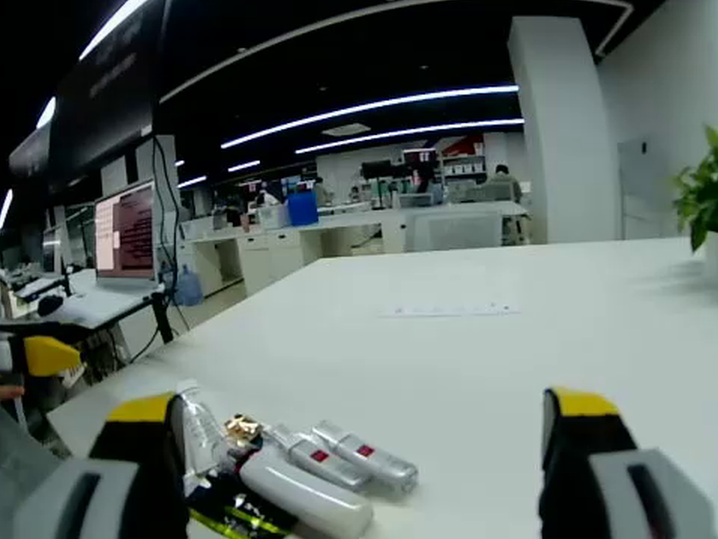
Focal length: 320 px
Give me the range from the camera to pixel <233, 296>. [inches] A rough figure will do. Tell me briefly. Pixel <233, 296> has a depth from the camera of 131 inches.
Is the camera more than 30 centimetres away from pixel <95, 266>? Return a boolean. True
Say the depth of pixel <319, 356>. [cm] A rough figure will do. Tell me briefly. Along the camera's viewing axis, pixel <319, 356> is 51 centimetres out.
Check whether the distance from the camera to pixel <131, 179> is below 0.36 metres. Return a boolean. False
